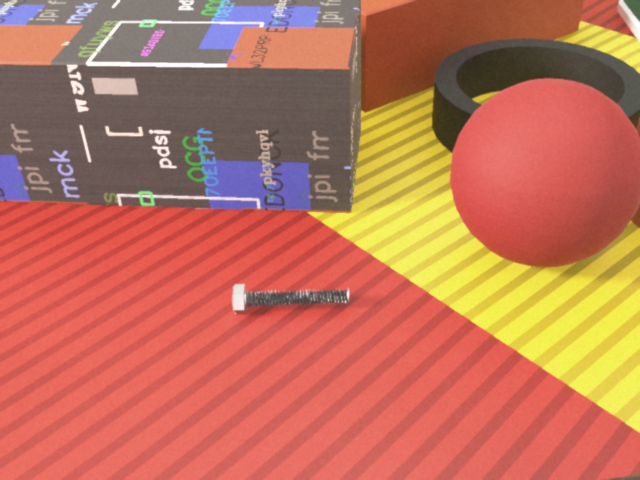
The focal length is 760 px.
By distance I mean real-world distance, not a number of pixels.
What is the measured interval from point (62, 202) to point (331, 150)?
0.120m

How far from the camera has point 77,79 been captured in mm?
288

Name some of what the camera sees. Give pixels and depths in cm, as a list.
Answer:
- ball (547, 173): 23.9 cm

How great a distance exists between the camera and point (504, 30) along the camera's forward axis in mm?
414

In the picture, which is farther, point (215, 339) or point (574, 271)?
point (574, 271)

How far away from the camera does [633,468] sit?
0.697 ft

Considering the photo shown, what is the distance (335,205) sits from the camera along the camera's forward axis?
1.021 ft

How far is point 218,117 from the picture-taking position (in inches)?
11.48

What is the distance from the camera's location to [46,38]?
30.3cm

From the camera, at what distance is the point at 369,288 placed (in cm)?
27.7

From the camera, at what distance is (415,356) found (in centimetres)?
24.9

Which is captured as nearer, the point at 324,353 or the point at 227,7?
the point at 324,353

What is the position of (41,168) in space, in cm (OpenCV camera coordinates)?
(-11.5, -3.0, 31.5)

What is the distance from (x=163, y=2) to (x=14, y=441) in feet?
0.642

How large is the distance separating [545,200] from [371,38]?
15.2 cm

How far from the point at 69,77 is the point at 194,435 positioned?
0.480ft

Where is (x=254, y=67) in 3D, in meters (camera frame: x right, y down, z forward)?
(-0.024, -0.063, 0.277)

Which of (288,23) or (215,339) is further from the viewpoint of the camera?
(288,23)
